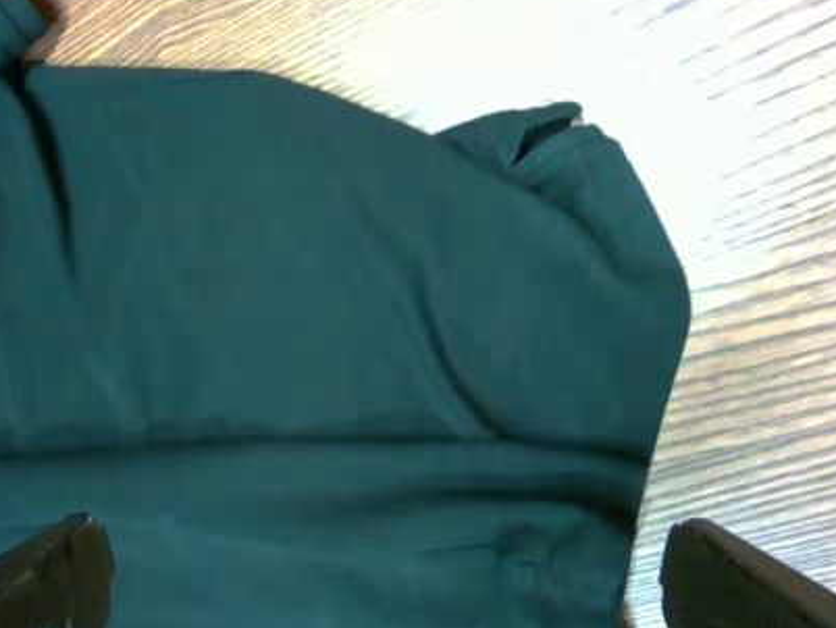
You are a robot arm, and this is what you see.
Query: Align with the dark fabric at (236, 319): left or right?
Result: Should be left.
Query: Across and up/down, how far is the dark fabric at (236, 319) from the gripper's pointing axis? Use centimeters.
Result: It's 7.9cm to the left and 7.9cm down in the gripper's frame.
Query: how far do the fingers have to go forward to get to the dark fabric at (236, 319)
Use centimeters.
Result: 24.3cm in the pointing direction.
